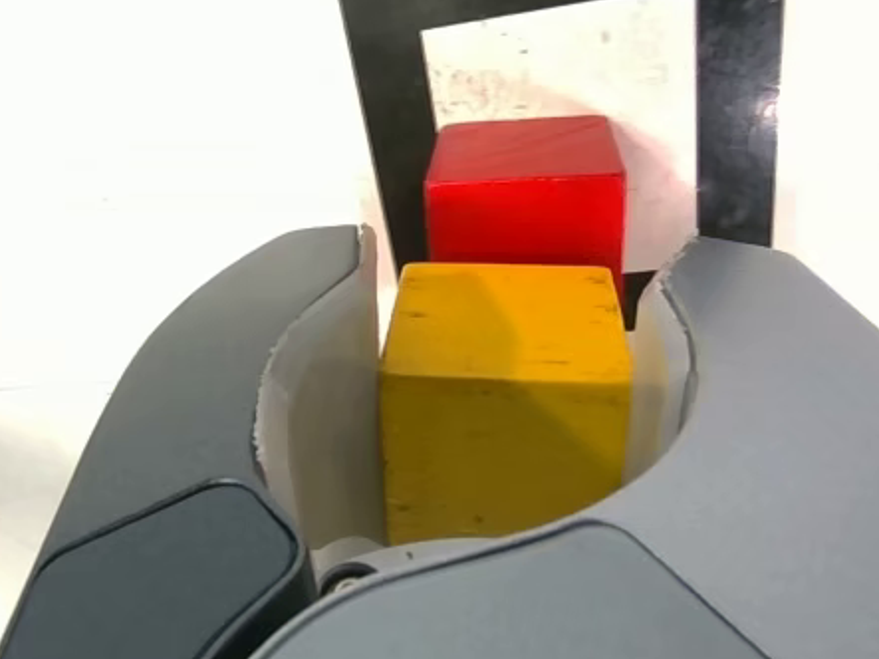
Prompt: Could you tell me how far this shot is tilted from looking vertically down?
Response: Roughly 32°

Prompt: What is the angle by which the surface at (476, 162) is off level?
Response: Roughly 89°

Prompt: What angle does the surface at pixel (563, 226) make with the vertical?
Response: Roughly 83°

